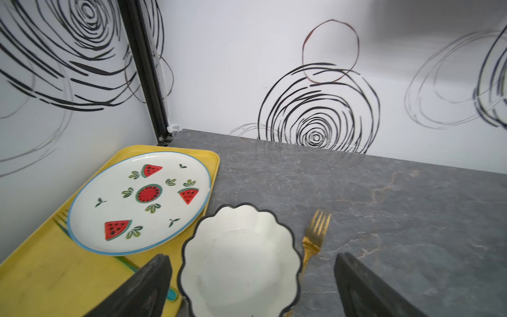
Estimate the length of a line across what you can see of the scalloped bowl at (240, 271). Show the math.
True span ≈ 13.7 cm
Opposite edges: (183, 260), (301, 260)
Span in the image = 301 - 183 = 118 px
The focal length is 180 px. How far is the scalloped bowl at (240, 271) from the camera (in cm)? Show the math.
Distance from the camera = focal length × true span / span in the image = 180 × 13.7 / 118 = 20.9 cm
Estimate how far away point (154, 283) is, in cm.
7.9
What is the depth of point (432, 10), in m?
0.337
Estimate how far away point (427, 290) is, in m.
0.234
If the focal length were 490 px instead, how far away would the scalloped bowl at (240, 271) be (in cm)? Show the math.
Distance from the camera = focal length × true span / span in the image = 490 × 13.7 / 118 = 56.9 cm
